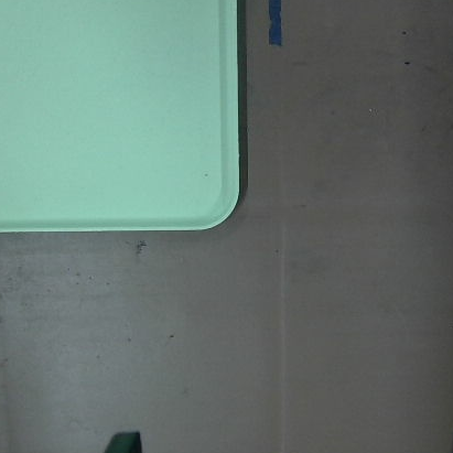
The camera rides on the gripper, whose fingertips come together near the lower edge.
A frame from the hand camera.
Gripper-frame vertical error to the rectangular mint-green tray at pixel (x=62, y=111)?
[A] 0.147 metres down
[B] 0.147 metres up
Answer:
B
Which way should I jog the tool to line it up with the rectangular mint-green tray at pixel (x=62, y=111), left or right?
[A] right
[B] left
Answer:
B
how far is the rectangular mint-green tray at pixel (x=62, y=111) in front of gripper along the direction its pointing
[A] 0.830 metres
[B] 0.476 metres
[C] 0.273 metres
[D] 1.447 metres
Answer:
C
